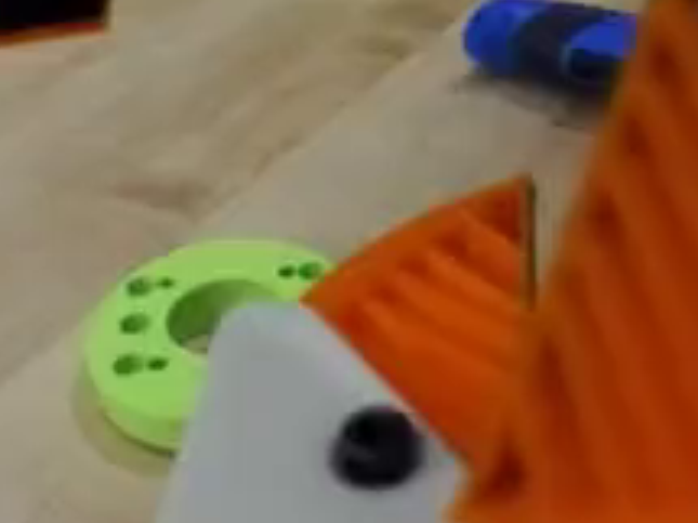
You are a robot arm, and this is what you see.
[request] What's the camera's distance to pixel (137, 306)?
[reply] Around 409 millimeters
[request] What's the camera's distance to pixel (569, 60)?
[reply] Around 513 millimeters
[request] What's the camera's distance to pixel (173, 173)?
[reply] Around 507 millimeters
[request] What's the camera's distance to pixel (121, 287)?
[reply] Around 417 millimeters
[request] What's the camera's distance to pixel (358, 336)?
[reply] Around 181 millimeters
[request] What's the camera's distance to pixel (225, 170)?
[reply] Around 506 millimeters
